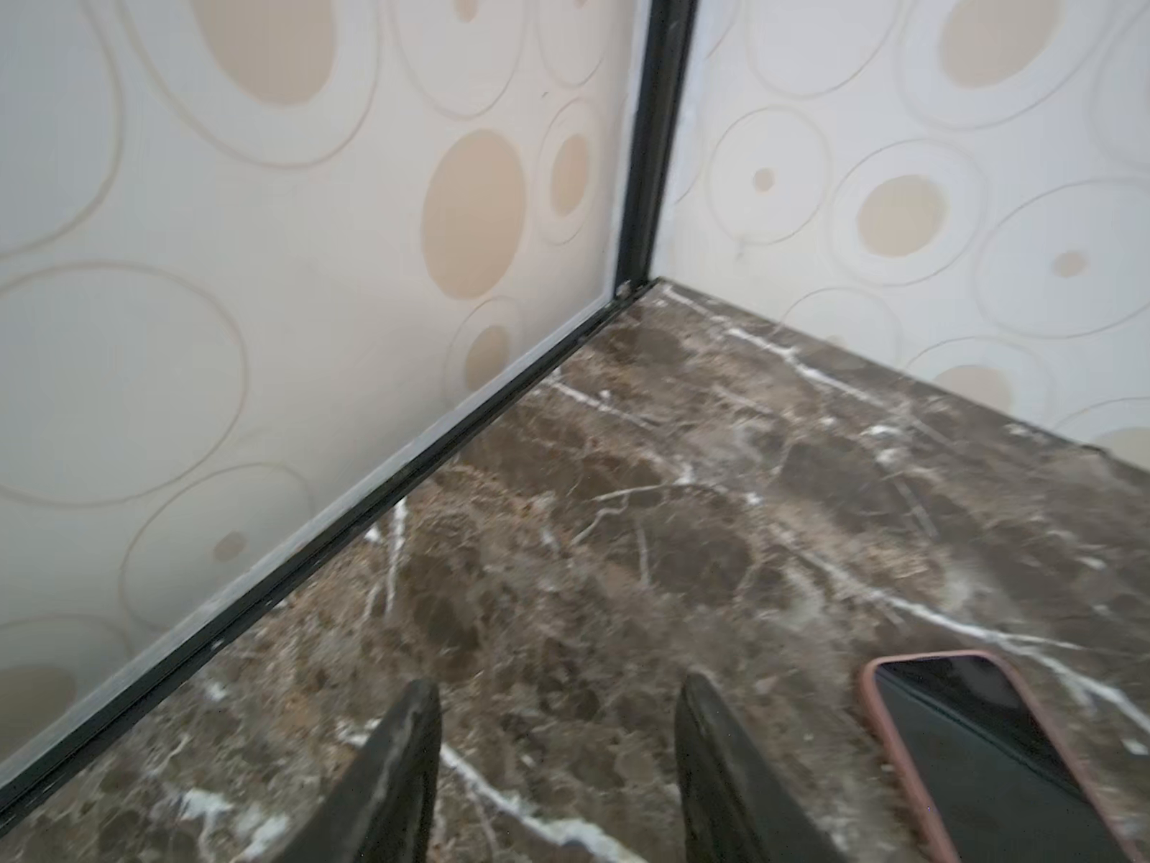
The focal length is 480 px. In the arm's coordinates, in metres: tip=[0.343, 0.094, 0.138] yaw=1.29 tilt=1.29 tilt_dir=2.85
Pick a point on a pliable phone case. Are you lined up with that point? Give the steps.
Pliable phone case: at (884, 732)
Where the gripper would land if lowered vertically: (530, 849)
Offset right in the image ~ 0.155 m
Offset up in the image ~ 0.036 m
Image right, in the arm's axes = (cos(yaw), sin(yaw)) = (cos(1.29), sin(1.29)) = (0.277, 0.961)
Image up, in the arm's axes = (-sin(yaw), cos(yaw)) = (-0.961, 0.277)
Move = offset right * image right + offset up * image up = 0.155 * (0.277, 0.961) + 0.036 * (-0.961, 0.277) = (0.008, 0.159) m
Target = tip + move = (0.343, 0.094) + (0.008, 0.159) = (0.351, 0.253) m
Length of the move = sqrt(0.008**2 + 0.159**2) = 0.159 m
Lined up (within 0.02 m)? 0.159 >= 0.02, so no
